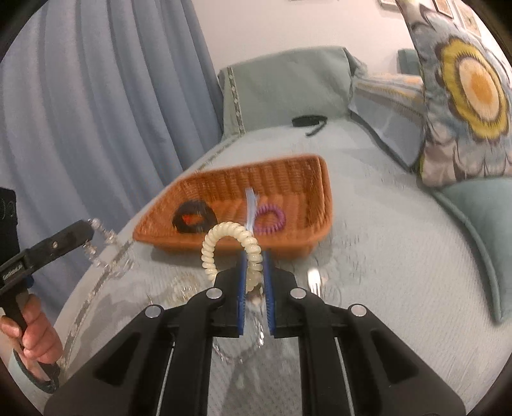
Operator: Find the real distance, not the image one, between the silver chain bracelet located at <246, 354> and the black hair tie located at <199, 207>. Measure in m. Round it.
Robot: About 0.19 metres.
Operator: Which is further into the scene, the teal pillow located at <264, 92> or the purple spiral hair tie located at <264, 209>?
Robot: The teal pillow.
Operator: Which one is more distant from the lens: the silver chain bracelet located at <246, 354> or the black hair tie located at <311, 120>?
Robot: The black hair tie.
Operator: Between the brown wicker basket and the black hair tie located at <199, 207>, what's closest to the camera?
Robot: The black hair tie.
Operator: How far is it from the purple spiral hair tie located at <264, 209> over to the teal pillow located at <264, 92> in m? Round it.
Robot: About 0.96 metres.
